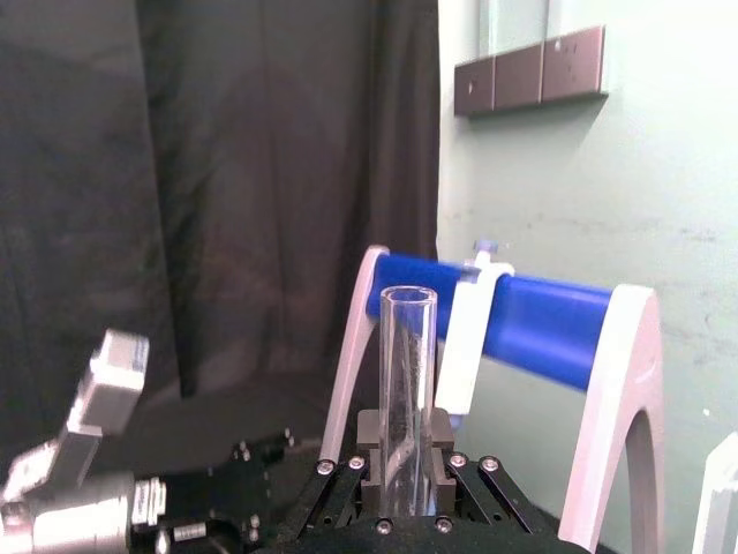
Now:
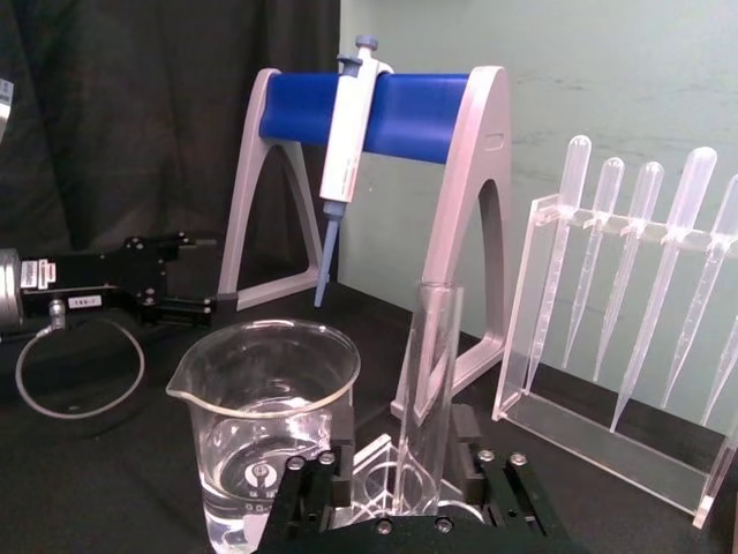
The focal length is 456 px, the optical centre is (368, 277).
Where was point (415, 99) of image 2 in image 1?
[542, 310]
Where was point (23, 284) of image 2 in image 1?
[134, 519]
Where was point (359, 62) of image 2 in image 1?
[478, 270]
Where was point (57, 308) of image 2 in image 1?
[163, 547]
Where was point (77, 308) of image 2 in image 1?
[182, 541]
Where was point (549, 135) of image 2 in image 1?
[679, 286]
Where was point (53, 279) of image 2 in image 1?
[162, 510]
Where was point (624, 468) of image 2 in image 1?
out of view
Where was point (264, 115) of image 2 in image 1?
[372, 294]
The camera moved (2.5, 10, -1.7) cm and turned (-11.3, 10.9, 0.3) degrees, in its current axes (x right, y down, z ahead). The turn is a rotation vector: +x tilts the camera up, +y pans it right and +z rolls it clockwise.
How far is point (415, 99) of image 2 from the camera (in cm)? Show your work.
Same point in image 1: (542, 310)
Lens distortion: small
With the camera's turn undone = (542, 310) rotated by (11.3, -10.9, -0.3) degrees = (449, 219)
Disparity in y = 219 - 99 = 120 px
Pixels from centre = 219 - 277 = -58 px
Depth = (focal length * move down - pixels from centre * move ahead) / disparity = (456 * 10 - (-58) * (-1.7)) / 120 = (4560 - 98.6) / 120 = 4461.4 / 120 = 37.2 cm
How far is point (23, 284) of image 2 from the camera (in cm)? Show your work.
Same point in image 1: (134, 519)
Lens distortion: small
With the camera's turn undone = (134, 519) rotated by (11.3, -10.9, -0.3) degrees = (39, 436)
Disparity in y = 436 - 284 = 152 px
Pixels from centre = 436 - 277 = 159 px
Depth = (focal length * move down - pixels from centre * move ahead) / disparity = (456 * 10 - 159 * (-1.7)) / 152 = (4560 - (-270.3)) / 152 = 4830.3 / 152 = 31.8 cm
